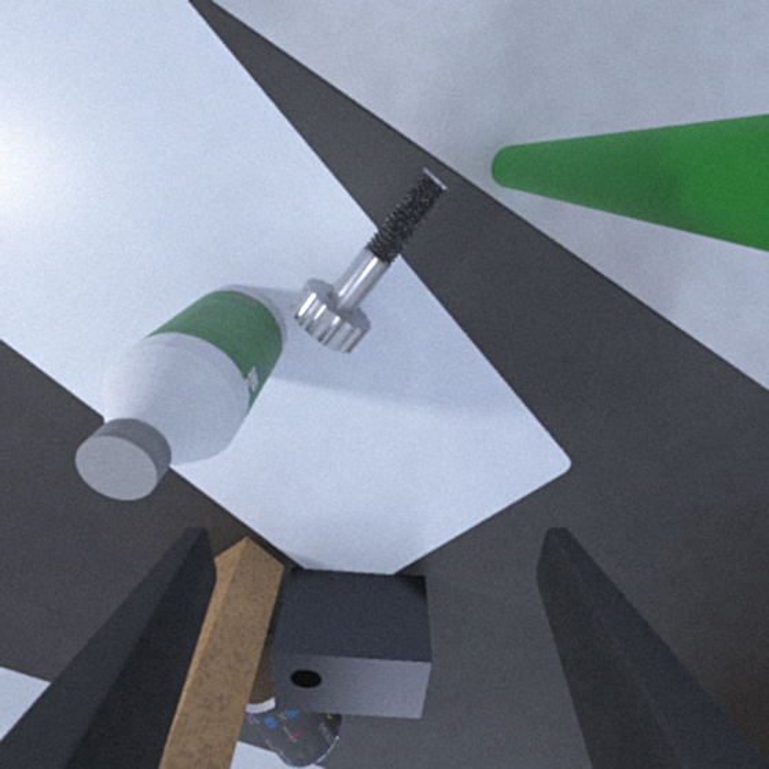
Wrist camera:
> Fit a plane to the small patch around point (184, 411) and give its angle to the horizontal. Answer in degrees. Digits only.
58
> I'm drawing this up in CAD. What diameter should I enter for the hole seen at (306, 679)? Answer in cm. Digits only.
2.6
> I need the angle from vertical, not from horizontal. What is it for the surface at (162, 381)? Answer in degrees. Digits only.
32
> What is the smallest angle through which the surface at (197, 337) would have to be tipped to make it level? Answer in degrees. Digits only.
90
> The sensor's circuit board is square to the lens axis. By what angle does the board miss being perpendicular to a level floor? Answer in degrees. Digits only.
63
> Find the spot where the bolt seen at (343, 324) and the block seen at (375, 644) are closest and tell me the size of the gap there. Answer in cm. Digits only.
23.2
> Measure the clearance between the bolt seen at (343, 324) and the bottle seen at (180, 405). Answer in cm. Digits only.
1.7
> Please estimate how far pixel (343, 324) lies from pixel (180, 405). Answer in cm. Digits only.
10.2
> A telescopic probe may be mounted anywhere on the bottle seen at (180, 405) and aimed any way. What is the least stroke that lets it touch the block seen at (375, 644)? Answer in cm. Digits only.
20.0
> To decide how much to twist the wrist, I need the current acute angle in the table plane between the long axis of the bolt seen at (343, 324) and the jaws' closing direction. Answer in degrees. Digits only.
52
